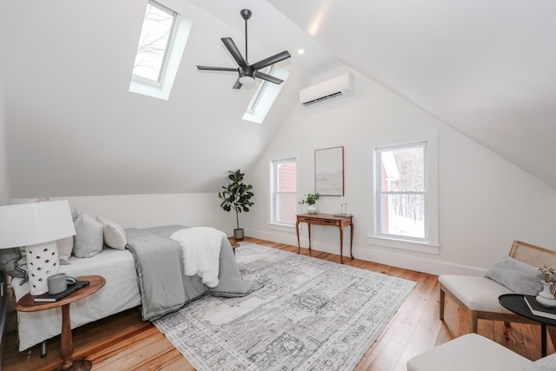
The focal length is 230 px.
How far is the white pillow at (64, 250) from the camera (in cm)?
204.1
